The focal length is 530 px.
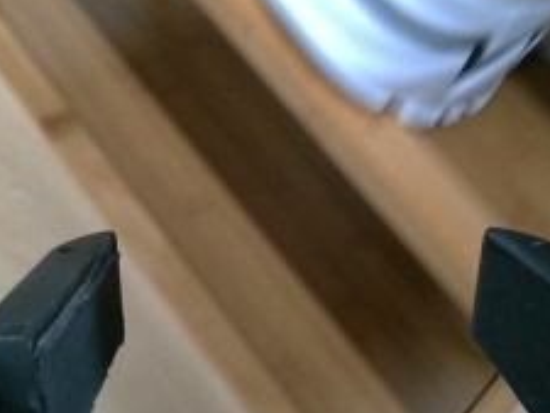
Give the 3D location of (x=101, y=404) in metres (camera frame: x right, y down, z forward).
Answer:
(-0.087, 0.100, 0.261)

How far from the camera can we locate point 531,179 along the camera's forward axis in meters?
0.167

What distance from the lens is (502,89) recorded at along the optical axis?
185 mm

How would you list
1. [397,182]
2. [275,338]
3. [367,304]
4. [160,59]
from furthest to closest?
[160,59] > [367,304] > [275,338] > [397,182]

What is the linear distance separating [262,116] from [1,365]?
1.113ft

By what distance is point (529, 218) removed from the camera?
158 millimetres

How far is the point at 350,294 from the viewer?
342mm

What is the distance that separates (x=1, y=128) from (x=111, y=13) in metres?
0.126

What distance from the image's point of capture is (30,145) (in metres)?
0.316

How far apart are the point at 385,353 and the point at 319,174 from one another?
0.426 feet

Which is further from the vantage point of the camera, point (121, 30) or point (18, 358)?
point (121, 30)

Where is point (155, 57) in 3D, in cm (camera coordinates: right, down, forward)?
(-8.6, -10.6, 38.0)

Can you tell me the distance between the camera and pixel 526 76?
0.195 meters

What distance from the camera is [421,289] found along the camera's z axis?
1.191ft

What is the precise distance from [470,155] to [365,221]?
0.706 ft

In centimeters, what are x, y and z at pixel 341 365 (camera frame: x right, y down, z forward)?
(3.9, 9.5, 31.5)

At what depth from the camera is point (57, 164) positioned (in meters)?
0.317

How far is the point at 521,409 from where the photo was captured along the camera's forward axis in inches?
13.56

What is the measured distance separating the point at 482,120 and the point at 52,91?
0.885 ft

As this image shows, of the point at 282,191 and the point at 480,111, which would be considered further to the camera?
the point at 282,191

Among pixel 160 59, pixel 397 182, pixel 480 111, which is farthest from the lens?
pixel 160 59

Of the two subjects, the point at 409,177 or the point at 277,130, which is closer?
the point at 409,177
